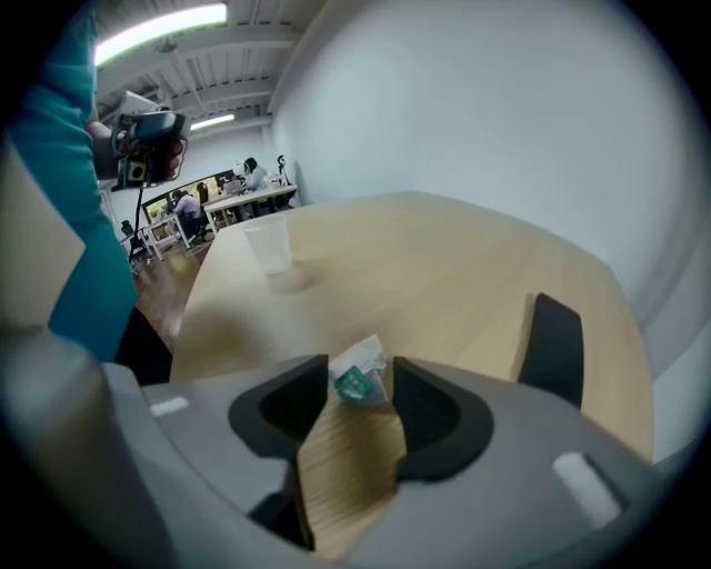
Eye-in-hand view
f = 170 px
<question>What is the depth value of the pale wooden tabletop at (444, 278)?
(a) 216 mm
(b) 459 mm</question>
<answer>a</answer>
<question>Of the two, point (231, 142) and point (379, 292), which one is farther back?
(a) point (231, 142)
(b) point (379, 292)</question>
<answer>a</answer>
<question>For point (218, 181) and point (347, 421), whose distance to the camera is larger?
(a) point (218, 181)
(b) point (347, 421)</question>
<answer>a</answer>
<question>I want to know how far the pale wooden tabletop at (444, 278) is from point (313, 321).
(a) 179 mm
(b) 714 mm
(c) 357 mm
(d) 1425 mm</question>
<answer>a</answer>
